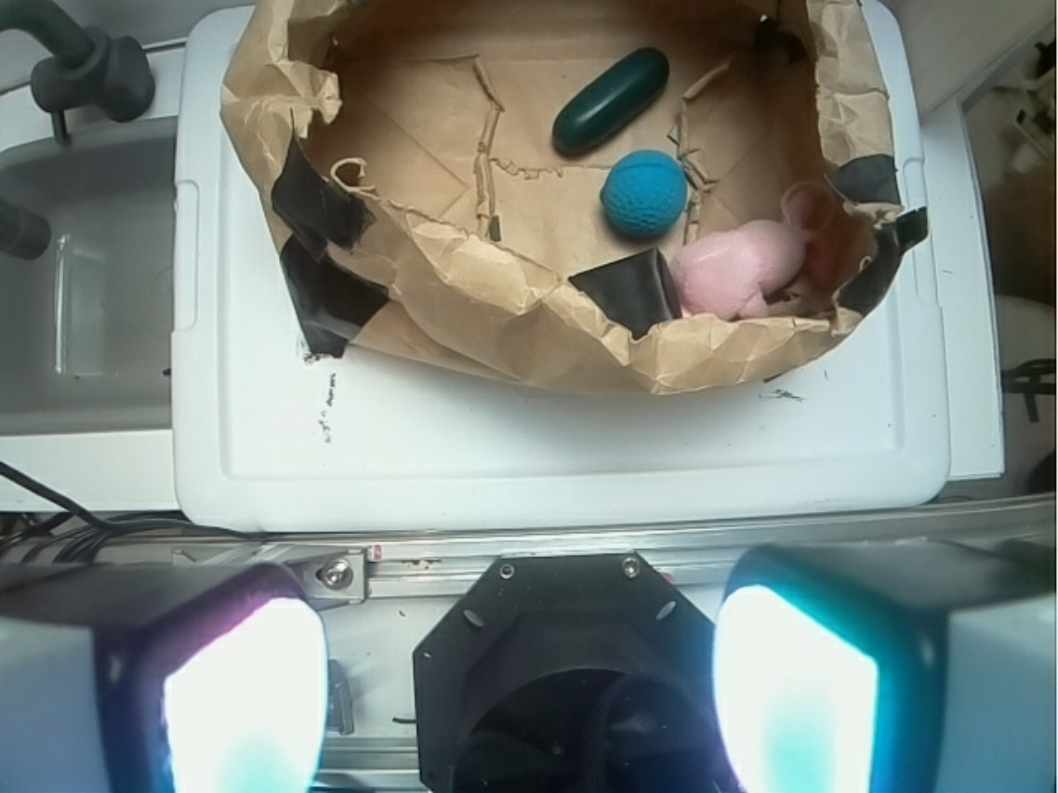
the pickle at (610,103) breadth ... 3 centimetres
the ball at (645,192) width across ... 4 centimetres
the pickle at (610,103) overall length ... 7 centimetres
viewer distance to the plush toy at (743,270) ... 25 centimetres
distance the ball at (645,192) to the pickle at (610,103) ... 6 centimetres
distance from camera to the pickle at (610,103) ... 27 centimetres
